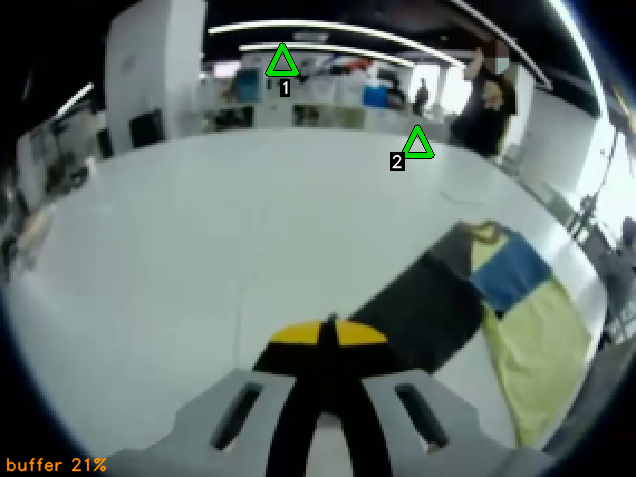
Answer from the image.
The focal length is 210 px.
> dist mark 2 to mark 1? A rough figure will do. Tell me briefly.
Roughly 6030 millimetres in a straight line.
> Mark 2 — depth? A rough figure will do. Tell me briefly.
Somewhere near 887 millimetres.
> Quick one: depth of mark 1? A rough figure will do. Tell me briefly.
About 4470 millimetres from the camera.
